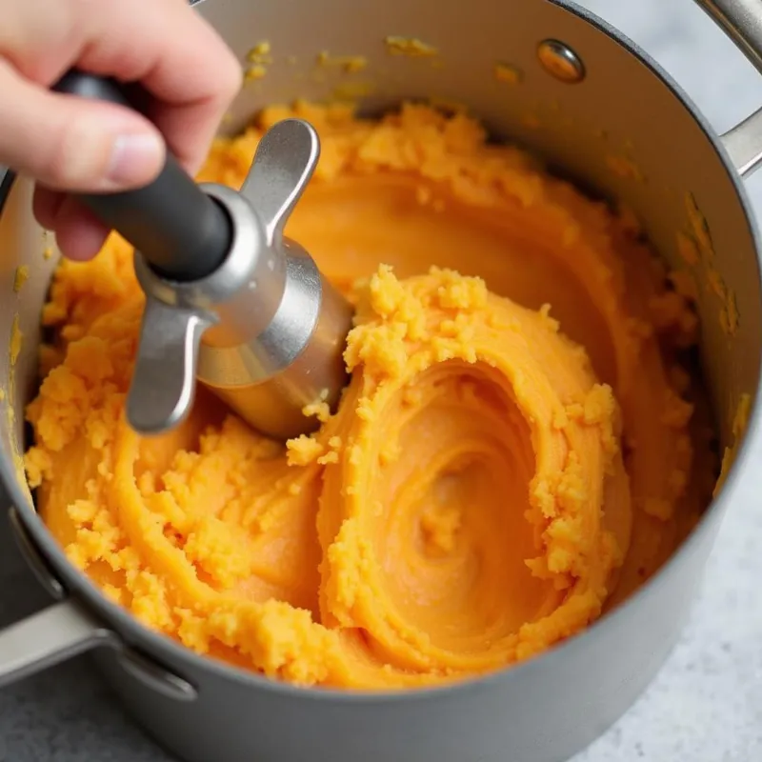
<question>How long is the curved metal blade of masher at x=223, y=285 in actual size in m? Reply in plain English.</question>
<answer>Probably 0.098m.</answer>
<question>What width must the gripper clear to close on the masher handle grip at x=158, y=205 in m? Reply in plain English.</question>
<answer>The masher handle grip at x=158, y=205: about 0.024m.</answer>
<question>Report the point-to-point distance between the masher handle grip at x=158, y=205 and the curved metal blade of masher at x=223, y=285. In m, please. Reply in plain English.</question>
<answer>They're about 0.042m apart.</answer>
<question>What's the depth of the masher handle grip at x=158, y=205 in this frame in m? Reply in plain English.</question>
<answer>It's 0.409m away.</answer>
